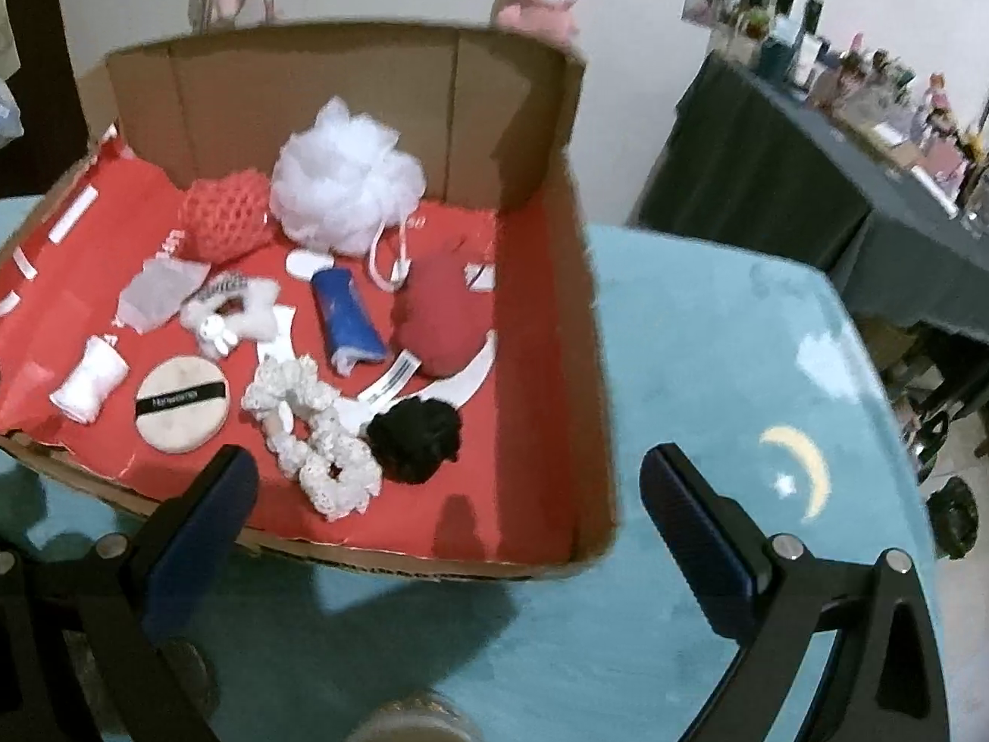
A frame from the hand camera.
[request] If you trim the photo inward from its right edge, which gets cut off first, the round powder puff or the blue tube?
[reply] the blue tube
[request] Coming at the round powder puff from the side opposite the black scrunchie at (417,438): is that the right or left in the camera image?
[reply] left
